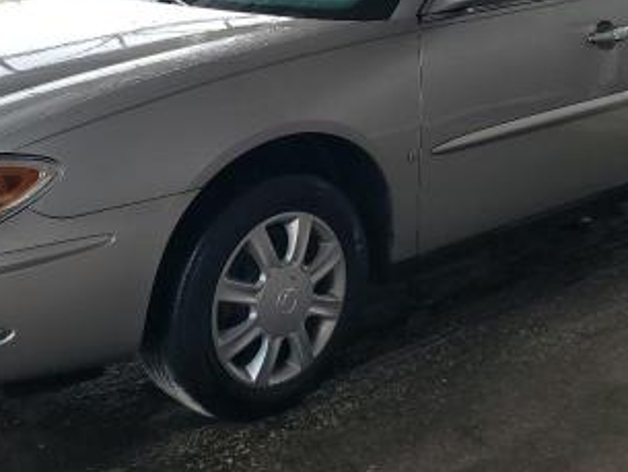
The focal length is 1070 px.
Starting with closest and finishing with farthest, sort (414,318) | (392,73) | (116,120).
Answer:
(116,120)
(392,73)
(414,318)

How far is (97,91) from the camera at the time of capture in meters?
2.57

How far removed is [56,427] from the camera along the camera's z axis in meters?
2.93

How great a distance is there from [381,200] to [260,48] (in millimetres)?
592

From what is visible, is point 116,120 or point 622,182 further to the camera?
point 622,182

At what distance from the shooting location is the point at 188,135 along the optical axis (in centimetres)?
259

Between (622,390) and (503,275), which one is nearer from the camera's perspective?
(622,390)

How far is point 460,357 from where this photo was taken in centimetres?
340

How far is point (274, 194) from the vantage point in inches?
110

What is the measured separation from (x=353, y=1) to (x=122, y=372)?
1318 millimetres

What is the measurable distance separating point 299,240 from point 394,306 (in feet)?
3.22

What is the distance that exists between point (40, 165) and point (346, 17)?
1104mm

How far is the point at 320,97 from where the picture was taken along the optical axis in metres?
2.84

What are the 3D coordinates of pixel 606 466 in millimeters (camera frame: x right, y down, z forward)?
(734, 576, 2788)

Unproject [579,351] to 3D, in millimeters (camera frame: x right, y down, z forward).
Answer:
(833, 359, 3451)

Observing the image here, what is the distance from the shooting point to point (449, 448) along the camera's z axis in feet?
9.38

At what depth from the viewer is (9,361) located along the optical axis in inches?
97.0

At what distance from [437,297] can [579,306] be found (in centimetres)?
49

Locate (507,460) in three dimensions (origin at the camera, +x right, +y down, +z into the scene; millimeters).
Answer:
(491, 568, 2810)

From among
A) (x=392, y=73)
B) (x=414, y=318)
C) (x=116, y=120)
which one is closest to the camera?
(x=116, y=120)

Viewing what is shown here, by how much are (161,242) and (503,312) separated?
157cm

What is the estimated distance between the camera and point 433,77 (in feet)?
10.2
